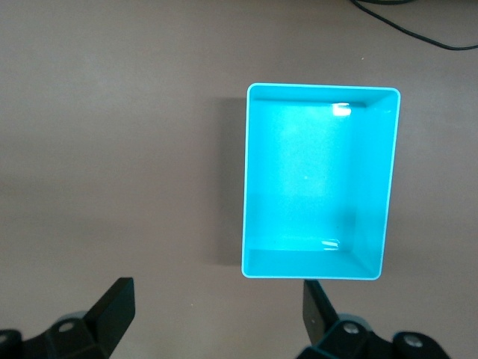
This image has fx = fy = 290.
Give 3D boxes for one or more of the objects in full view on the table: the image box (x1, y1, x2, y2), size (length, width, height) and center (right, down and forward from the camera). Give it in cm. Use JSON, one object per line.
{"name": "blue plastic bin", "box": [242, 84, 400, 280], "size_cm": [31.6, 23.3, 9.2], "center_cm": [12.7, 0.5, 50.9]}

